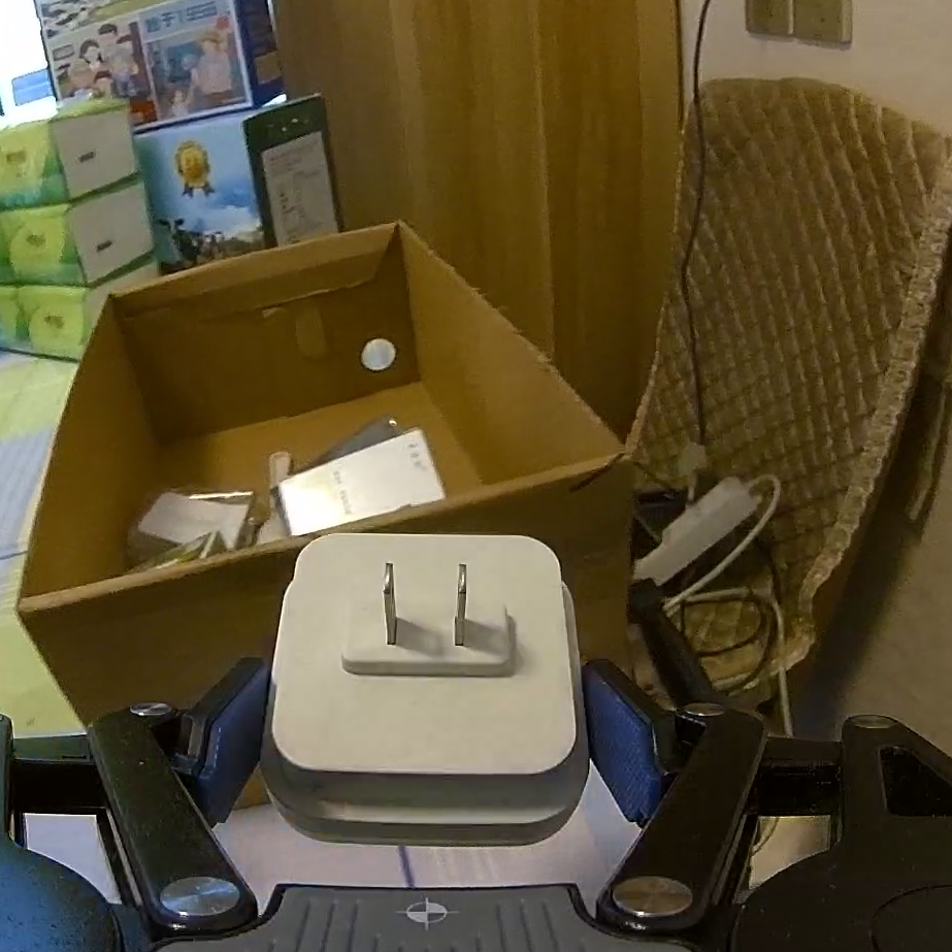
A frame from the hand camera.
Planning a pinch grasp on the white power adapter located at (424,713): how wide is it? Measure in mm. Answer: Roughly 51 mm.
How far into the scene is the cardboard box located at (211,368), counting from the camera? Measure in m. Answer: Roughly 0.540 m.
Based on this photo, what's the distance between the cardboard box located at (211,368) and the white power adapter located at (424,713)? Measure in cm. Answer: Roughly 46.3 cm.
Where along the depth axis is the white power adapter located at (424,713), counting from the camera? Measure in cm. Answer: Roughly 12.1 cm.
